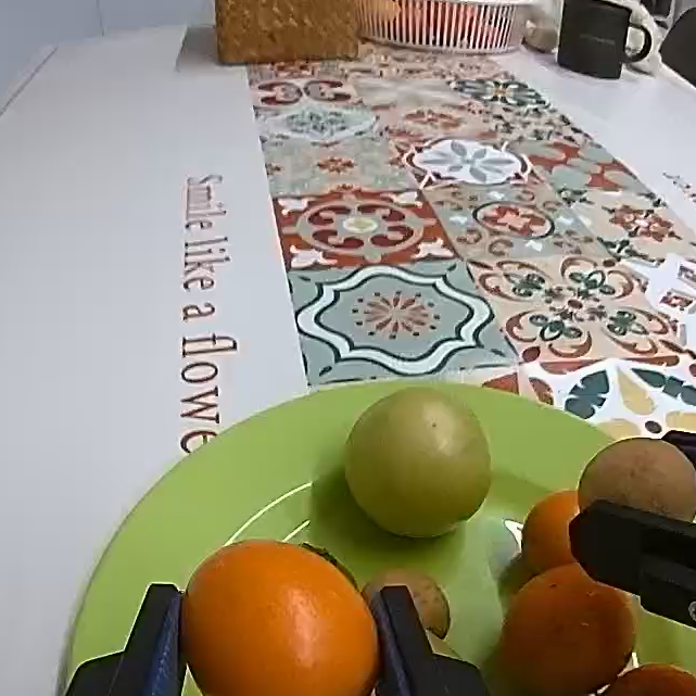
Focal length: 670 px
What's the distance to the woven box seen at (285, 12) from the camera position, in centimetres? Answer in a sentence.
The range from the camera to the woven box seen at (285, 12) is 61.9 cm.
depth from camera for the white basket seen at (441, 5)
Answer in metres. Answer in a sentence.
The distance from the camera to the white basket seen at (441, 5) is 0.635 m.
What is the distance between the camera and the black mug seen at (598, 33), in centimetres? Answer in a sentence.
The depth of the black mug seen at (598, 33) is 61.5 cm.
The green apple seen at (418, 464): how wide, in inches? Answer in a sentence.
Measured across, the green apple seen at (418, 464) comes to 1.9 in.
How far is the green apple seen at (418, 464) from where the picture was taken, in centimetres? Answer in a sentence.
From the lens, the green apple seen at (418, 464) is about 19.9 cm away.
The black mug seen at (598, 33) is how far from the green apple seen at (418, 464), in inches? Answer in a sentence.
The vector from the green apple seen at (418, 464) to the black mug seen at (598, 33) has a length of 28.3 in.
